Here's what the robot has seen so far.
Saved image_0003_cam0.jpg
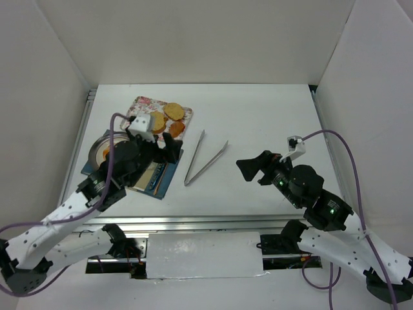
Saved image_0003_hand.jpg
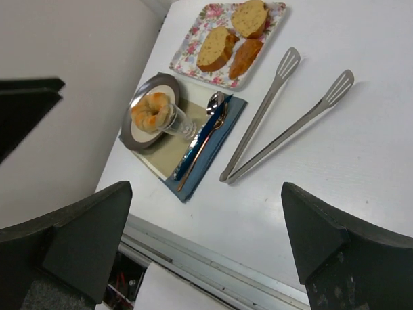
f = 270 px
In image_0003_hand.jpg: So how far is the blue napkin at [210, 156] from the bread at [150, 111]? 9.2in
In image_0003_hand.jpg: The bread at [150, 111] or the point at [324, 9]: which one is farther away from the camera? The bread at [150, 111]
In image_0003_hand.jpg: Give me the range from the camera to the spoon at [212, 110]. 21.7in
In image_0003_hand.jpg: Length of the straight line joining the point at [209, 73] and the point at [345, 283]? 24.0in
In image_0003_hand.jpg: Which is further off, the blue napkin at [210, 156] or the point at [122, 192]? The blue napkin at [210, 156]
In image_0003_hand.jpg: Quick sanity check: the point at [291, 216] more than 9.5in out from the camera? No
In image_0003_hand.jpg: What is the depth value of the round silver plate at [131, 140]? 28.1in
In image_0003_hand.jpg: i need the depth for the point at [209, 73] 25.0in
